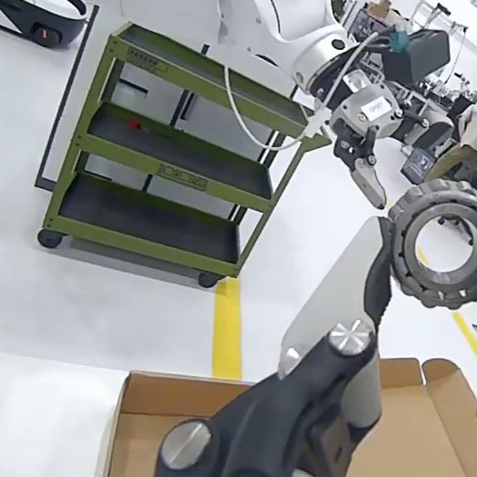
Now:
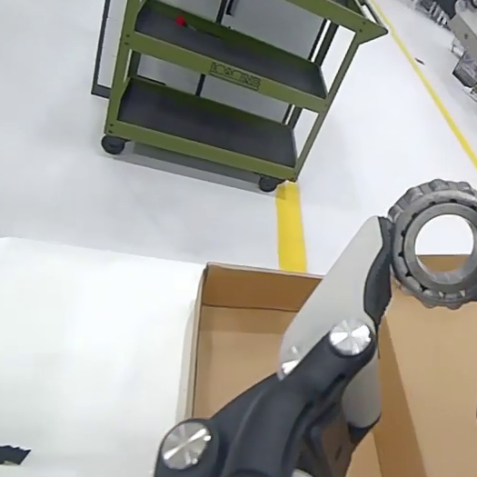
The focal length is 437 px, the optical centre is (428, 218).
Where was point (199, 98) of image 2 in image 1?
[145, 194]
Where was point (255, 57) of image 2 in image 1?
[205, 159]
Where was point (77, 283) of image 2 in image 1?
[2, 390]
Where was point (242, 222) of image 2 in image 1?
[176, 319]
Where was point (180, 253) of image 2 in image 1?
[107, 355]
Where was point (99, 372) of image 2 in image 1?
out of view
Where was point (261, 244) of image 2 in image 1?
[194, 343]
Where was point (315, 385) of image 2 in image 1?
on the gripper
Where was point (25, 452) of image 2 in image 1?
out of view
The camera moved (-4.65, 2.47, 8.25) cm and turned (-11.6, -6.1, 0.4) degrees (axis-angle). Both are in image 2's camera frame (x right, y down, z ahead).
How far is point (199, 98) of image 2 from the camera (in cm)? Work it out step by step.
Match in image 1: (145, 194)
Lens distortion: too large to triangulate
Estimated depth ≈ 163.0 cm
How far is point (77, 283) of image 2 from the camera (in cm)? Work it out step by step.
Match in image 1: (2, 390)
Lens distortion: too large to triangulate
Estimated depth ≈ 46.8 cm
